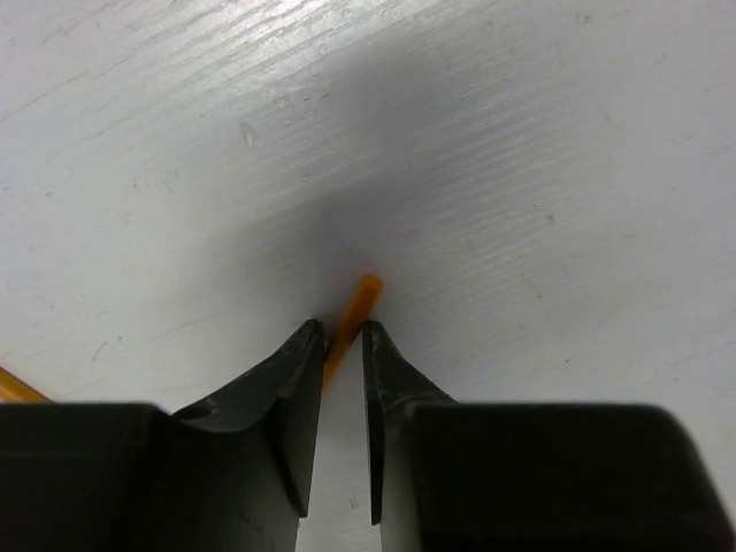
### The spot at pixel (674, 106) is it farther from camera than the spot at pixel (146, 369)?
no

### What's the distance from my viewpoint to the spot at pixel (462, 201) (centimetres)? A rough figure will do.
The camera is 13 cm from the spot at pixel (462, 201).

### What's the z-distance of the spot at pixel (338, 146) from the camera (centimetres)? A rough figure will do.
Depth: 12 cm.

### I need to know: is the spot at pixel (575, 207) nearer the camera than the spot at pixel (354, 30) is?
no

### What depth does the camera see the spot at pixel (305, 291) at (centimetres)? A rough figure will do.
The spot at pixel (305, 291) sits about 14 cm away.

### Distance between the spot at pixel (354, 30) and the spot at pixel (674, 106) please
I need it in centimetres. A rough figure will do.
Just about 9 cm.

